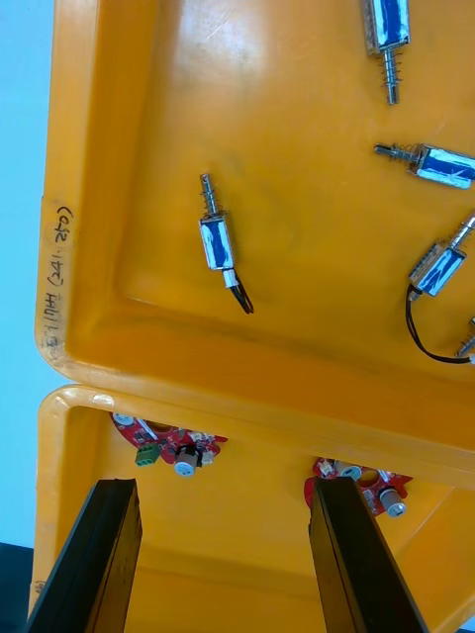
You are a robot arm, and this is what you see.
the spot at x=106, y=233 depth value:
8.1 in
the spot at x=434, y=20 vs the spot at x=395, y=442 farther:
the spot at x=395, y=442
the spot at x=151, y=301 depth from viewpoint:
10.0 in
farther one between the spot at x=249, y=287 and the spot at x=331, y=471:
the spot at x=331, y=471
the spot at x=454, y=317 depth value:
10.0 in
